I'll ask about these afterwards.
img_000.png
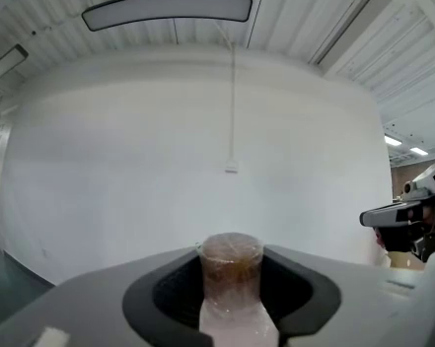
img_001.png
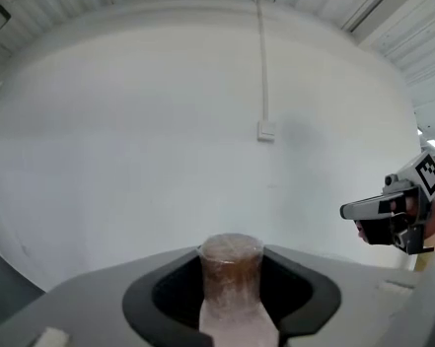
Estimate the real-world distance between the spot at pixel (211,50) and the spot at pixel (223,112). 42.6 cm
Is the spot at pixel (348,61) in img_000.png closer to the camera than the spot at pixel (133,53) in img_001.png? No
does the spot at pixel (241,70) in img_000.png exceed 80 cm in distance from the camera Yes
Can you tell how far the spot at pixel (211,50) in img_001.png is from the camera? 73.4 cm
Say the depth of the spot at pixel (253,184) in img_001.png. 69.0 cm
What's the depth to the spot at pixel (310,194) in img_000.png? 106.2 cm
